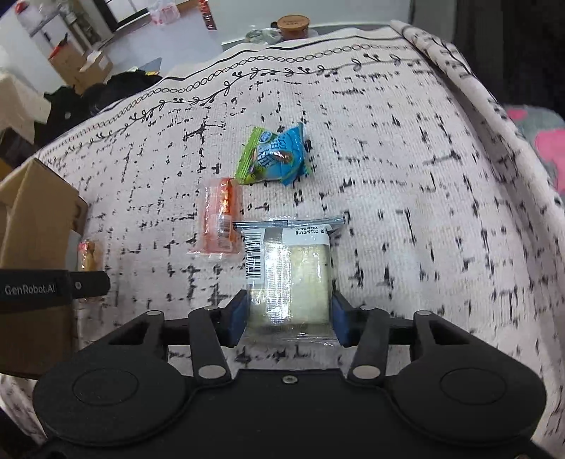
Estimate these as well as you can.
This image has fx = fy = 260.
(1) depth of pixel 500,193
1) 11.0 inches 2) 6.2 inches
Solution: 2)
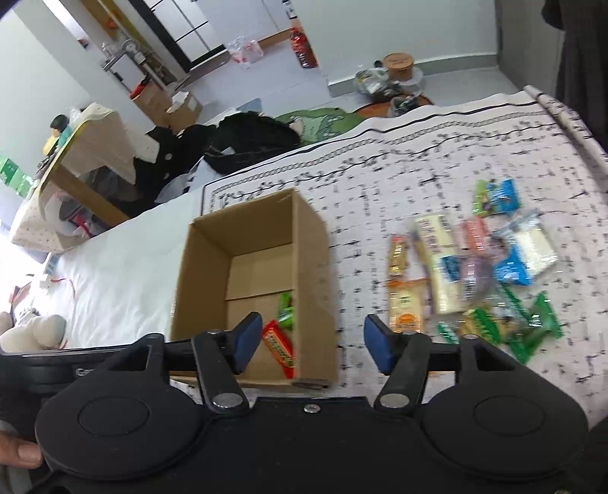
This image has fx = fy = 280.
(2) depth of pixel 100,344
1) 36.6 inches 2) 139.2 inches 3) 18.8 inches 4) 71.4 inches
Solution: 3)
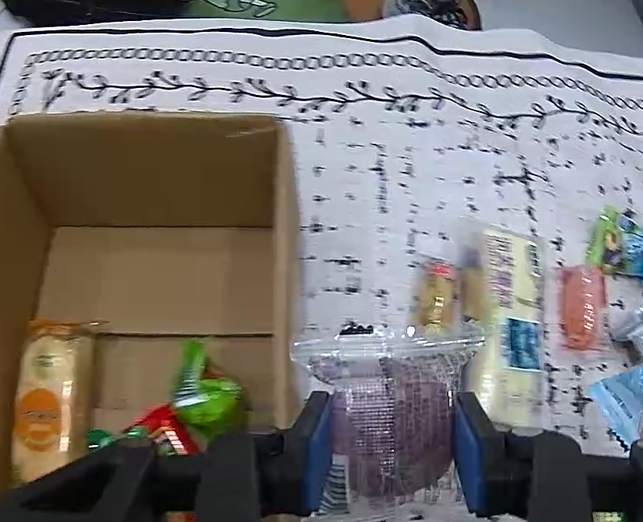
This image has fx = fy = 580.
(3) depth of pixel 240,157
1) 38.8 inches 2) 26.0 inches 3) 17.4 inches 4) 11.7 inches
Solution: 4)
